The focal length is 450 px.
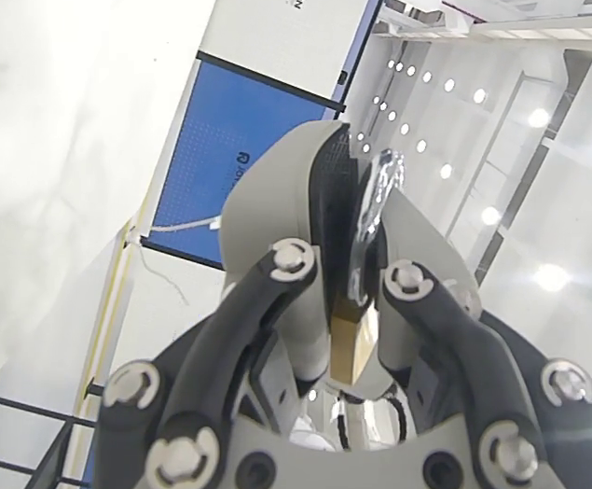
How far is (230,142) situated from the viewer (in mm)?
3080

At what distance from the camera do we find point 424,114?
6477 mm

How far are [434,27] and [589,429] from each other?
6.642 m

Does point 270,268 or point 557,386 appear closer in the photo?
point 557,386

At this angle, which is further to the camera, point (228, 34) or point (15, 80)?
point (228, 34)

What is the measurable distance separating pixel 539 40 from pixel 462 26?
103.0 centimetres

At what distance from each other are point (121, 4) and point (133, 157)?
0.251m

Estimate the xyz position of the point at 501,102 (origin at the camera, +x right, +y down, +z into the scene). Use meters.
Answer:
(2.581, -1.766, 5.172)

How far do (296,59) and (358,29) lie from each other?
0.434 meters

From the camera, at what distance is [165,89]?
0.534m

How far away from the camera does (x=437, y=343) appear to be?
0.079 m

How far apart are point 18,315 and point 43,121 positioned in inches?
7.61

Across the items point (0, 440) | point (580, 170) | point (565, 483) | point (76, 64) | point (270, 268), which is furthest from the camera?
point (580, 170)

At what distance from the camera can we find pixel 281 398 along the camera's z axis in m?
0.098

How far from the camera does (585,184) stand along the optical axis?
13.355 feet

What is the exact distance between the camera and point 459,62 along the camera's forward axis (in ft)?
19.498

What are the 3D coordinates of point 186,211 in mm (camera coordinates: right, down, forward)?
(-774, -243, 3325)

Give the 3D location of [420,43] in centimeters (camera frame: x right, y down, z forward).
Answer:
(197.0, -318.7, 657.1)

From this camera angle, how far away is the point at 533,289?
4596 mm

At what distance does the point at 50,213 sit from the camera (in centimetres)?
37.0

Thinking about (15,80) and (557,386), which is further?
(15,80)

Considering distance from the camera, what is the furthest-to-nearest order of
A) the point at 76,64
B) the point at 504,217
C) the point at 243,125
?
the point at 504,217 → the point at 243,125 → the point at 76,64

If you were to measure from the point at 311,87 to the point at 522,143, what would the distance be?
329.9 cm
